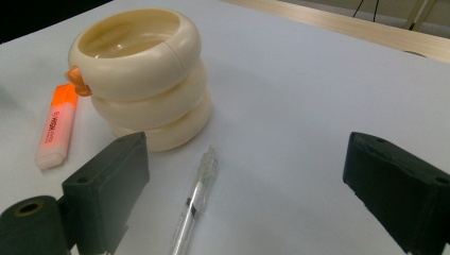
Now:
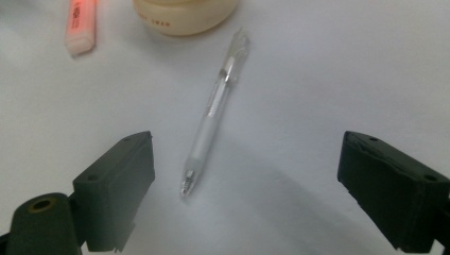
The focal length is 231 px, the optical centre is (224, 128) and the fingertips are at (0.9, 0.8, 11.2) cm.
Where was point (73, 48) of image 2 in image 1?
[43, 164]
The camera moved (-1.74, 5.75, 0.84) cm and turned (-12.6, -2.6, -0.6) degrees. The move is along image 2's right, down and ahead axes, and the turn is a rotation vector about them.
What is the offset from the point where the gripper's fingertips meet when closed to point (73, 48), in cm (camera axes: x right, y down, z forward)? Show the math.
In image 1: (43, 164)
Lens distortion: small
With the camera's turn undone = (43, 164) rotated by (12.6, 2.6, 0.6) degrees = (61, 111)
Shift in y = 111 - 48 = 63 px
Pixels from centre = 111 - 128 = -17 px
Depth = (focal length * move down - pixels from centre * move ahead) / shift = (231 * 5.75 - (-17) * 0.84) / 63 = (1328.25 - (-14.28)) / 63 = 1342.53 / 63 = 21.3 cm
Right of the camera = (x - centre x) * depth / focal length = (73 - 224) * 21.3 / 231 = -13.9 cm
Down from the camera = (y - centre y) * depth / focal length = (48 - 128) * 21.3 / 231 = -7.4 cm
Offset = (right, down, depth) - fingertips = (-13.9, -7.4, 21.3) - (0.9, 0.8, 11.2) = (-14.8, -8.2, 10.1) cm
Is that point where the fingertips would close? no
